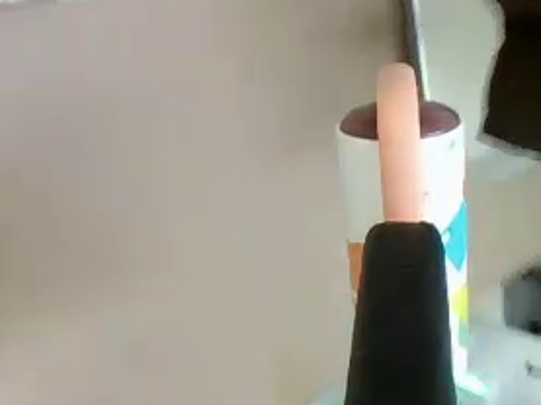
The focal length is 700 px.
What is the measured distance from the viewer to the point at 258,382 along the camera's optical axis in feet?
1.844

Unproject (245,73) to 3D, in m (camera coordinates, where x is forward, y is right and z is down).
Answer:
(0.521, -0.020, -0.096)

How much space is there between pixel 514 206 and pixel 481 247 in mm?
86

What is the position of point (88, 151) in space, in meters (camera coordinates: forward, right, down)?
(0.444, -0.116, -0.034)

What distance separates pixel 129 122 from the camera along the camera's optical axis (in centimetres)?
46.2

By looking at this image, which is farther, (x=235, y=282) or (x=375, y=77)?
(x=375, y=77)

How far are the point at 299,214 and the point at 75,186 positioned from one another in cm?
20.2

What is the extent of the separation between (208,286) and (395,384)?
41.2 centimetres

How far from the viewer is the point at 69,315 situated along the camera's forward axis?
443mm

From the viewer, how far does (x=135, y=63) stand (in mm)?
460

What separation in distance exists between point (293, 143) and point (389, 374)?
45.3 cm

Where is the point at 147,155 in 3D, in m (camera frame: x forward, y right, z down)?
(0.474, -0.083, -0.033)

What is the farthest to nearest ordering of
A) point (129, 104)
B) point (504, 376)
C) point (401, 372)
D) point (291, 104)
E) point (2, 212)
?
point (504, 376) → point (291, 104) → point (129, 104) → point (2, 212) → point (401, 372)

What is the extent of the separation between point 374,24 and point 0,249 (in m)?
0.373

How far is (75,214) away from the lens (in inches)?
17.38

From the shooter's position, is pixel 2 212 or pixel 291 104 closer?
pixel 2 212

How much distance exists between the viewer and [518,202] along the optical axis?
0.822 meters

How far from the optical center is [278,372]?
576 mm

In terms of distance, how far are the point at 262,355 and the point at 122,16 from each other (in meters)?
0.284

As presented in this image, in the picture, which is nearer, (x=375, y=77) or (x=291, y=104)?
(x=291, y=104)

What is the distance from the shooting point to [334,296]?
0.615 metres

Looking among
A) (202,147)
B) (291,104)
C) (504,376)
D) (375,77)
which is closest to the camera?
(202,147)

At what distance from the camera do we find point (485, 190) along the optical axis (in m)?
0.767
